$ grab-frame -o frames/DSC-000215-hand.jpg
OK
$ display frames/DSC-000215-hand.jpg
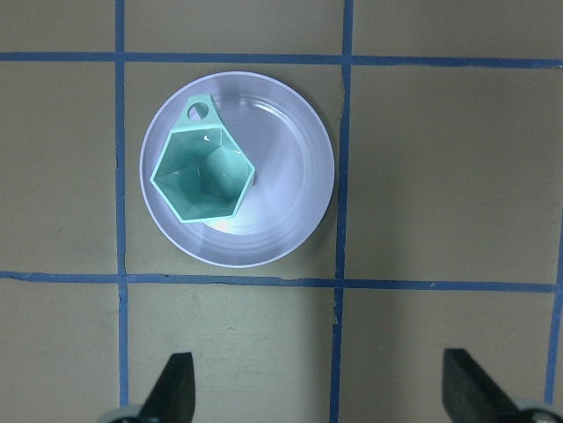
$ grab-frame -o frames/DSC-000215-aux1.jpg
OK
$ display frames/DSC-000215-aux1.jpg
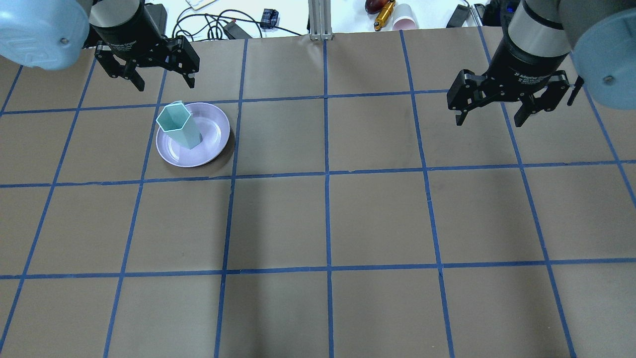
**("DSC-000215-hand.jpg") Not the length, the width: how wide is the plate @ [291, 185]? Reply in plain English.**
I'd put it at 8.1 in.

